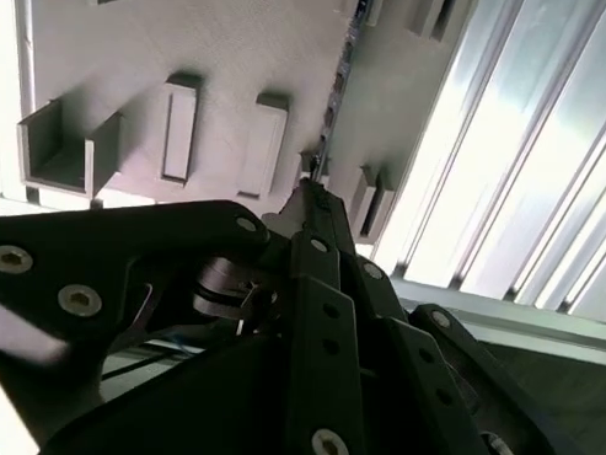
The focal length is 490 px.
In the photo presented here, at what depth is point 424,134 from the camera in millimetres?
276

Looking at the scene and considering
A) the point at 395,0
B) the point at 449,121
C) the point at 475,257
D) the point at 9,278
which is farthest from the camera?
the point at 475,257

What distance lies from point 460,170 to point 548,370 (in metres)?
1.427

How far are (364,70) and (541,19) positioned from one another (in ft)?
0.294

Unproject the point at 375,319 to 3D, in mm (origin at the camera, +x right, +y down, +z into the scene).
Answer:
(16, 21, 110)

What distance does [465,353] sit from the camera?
116 mm

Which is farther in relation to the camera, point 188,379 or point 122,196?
point 122,196

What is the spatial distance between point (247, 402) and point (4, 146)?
0.275 metres

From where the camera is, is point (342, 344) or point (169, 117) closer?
point (342, 344)

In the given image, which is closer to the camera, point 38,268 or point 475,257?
point 38,268

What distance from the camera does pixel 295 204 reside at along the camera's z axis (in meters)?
0.161

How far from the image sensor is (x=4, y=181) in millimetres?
291

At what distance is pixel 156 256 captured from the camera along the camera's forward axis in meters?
0.094

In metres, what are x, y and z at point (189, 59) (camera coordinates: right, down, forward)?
(-0.058, -0.086, 0.249)

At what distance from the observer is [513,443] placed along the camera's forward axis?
10.0 cm

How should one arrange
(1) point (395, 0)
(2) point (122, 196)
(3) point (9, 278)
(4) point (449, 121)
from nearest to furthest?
(3) point (9, 278)
(1) point (395, 0)
(4) point (449, 121)
(2) point (122, 196)

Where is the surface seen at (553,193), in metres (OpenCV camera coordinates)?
(0.148, -0.020, 0.295)

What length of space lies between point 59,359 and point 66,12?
22.6 cm

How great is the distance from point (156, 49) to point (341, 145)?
0.357 ft

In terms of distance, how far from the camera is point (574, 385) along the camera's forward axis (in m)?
1.505

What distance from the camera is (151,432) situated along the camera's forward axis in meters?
0.063

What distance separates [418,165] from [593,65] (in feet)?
0.326

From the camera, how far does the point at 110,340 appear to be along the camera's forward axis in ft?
0.237
